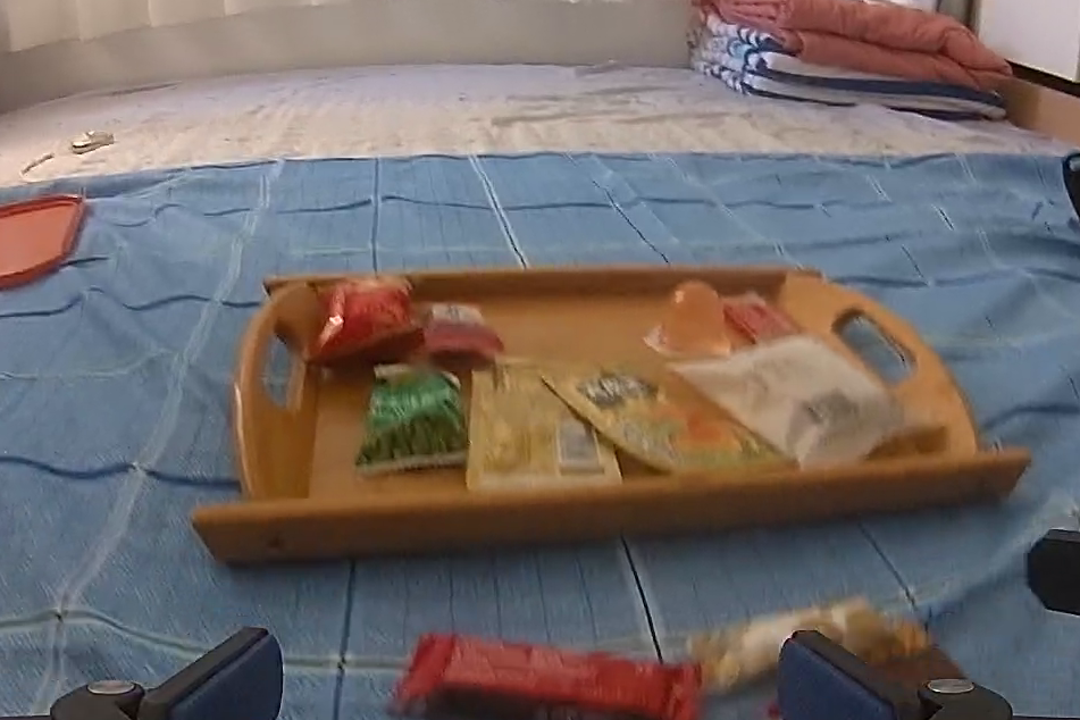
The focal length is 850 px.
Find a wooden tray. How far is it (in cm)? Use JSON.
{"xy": [310, 519], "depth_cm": 31.6}
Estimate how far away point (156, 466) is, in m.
0.373
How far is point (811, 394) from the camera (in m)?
0.391
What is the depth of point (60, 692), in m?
0.251
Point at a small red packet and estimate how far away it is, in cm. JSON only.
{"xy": [550, 688], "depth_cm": 25.7}
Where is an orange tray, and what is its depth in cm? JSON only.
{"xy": [1, 248], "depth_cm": 65.7}
